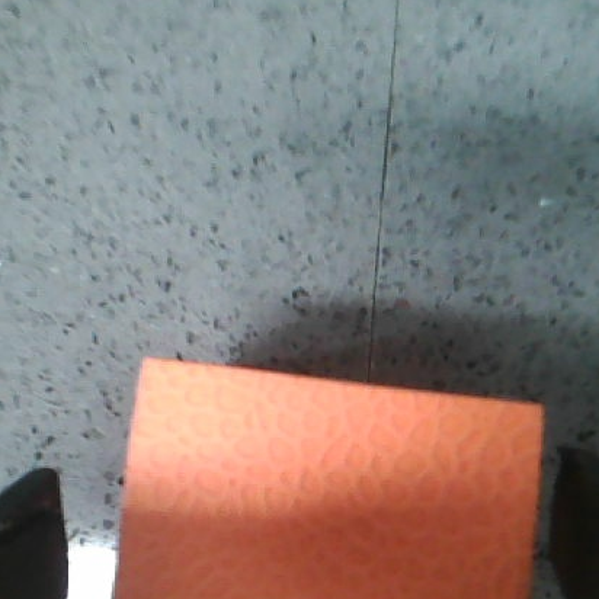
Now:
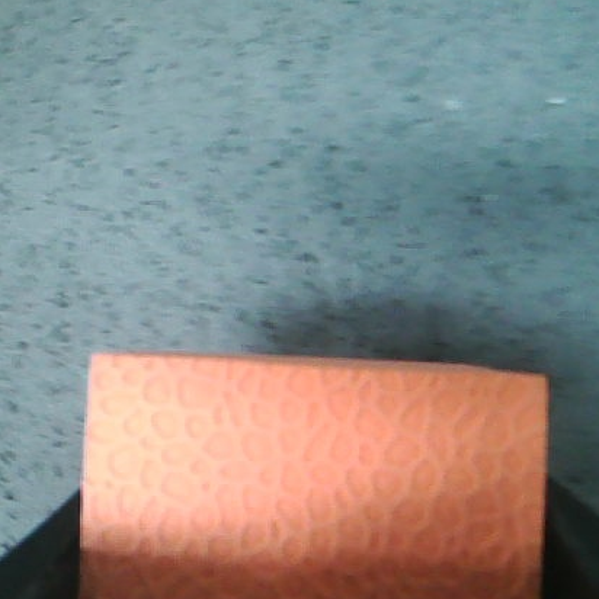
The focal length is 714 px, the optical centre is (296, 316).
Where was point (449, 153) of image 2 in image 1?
out of view
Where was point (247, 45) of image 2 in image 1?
out of view
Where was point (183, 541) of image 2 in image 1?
moved
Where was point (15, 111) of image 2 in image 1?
out of view
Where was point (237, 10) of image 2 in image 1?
out of view
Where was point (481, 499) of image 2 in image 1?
moved
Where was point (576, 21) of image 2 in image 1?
out of view
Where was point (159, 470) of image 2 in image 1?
moved
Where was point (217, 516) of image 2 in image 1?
moved
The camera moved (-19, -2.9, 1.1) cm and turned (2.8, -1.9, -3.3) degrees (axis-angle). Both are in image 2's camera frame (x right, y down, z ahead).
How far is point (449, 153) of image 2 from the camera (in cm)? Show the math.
In image 1: out of view, so can't triangulate
Estimated depth: about 19.3 cm
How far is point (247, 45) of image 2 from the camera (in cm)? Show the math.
In image 1: out of view, so can't triangulate
Estimated depth: about 20.5 cm
